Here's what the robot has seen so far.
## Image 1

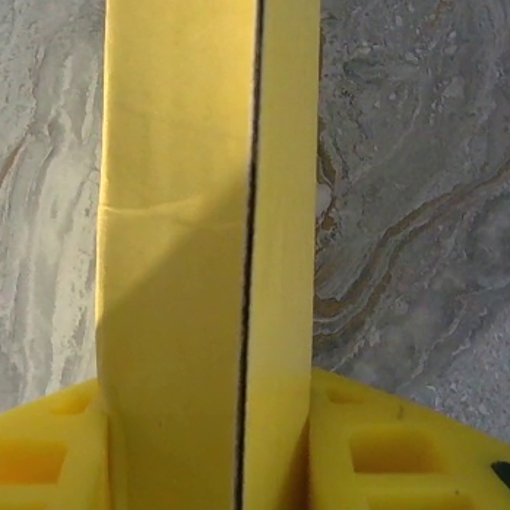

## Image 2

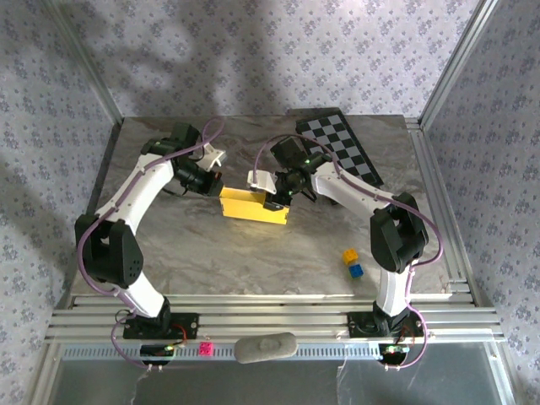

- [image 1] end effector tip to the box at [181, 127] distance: 4.9 centimeters.
